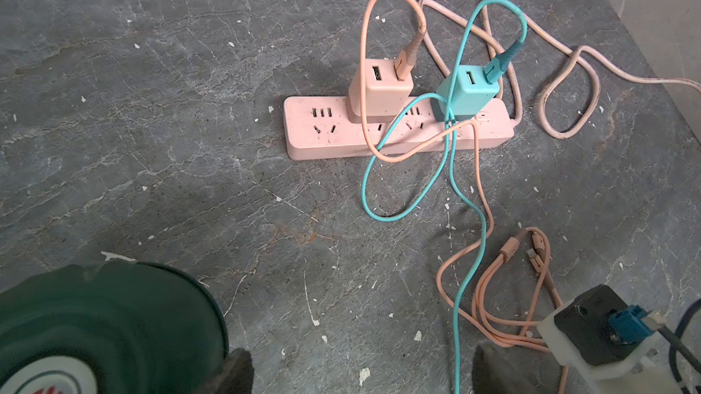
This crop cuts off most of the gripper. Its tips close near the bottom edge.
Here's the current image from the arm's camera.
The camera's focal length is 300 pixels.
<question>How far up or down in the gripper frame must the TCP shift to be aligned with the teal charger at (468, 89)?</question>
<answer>0.050 metres up</answer>
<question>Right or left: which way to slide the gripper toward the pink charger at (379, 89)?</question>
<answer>right</answer>
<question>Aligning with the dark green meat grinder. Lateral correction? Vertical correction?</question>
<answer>0.092 metres left, then 0.002 metres up</answer>
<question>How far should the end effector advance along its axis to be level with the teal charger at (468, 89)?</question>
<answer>0.193 metres</answer>
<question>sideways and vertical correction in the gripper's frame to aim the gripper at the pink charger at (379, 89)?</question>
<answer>0.013 metres right, then 0.054 metres up</answer>
